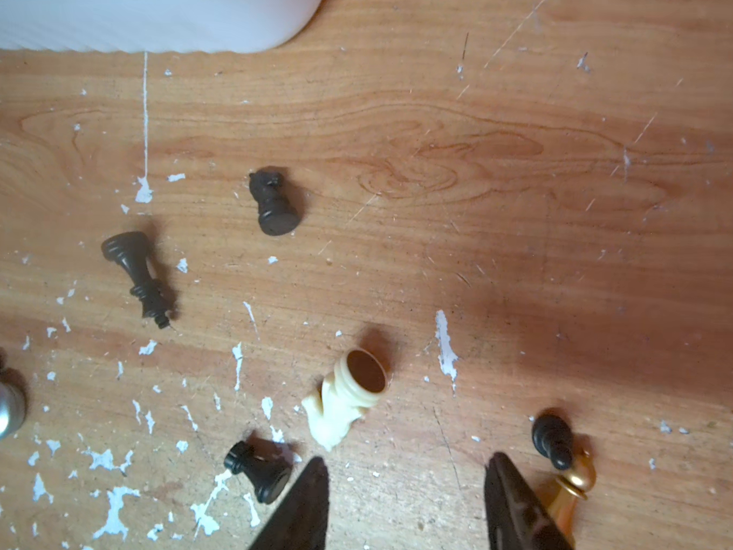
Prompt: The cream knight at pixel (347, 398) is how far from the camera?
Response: The cream knight at pixel (347, 398) sits about 15.1 cm away.

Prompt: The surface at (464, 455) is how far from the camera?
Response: The surface at (464, 455) sits about 15.7 cm away.

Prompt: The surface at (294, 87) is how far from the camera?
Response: The surface at (294, 87) sits about 18.5 cm away.

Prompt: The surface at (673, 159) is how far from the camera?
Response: The surface at (673, 159) sits about 13.3 cm away.

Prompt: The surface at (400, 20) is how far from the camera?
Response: The surface at (400, 20) sits about 16.9 cm away.

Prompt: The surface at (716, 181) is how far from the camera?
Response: The surface at (716, 181) sits about 12.8 cm away.

